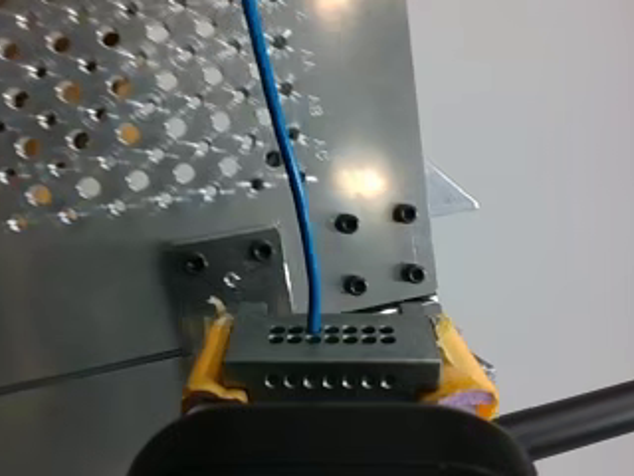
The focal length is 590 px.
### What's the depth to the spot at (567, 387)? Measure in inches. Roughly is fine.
14 inches

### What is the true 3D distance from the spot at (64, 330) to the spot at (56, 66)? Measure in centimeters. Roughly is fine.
11 centimeters

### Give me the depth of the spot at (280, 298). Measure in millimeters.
272 millimeters

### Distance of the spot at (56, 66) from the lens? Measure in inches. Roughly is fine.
10 inches

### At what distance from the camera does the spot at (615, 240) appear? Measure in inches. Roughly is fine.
14 inches

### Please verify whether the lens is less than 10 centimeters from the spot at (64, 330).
no

